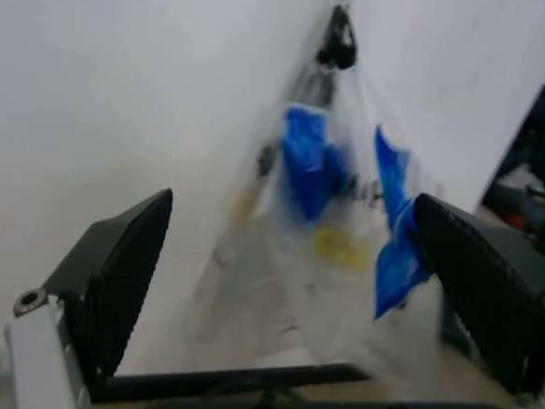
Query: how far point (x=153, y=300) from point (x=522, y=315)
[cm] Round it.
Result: 54 cm
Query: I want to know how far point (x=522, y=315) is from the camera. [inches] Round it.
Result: 3 in
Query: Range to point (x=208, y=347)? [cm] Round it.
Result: 63 cm
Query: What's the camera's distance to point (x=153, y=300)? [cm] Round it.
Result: 53 cm
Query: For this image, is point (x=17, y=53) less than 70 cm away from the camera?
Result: yep
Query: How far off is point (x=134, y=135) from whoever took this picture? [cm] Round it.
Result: 41 cm
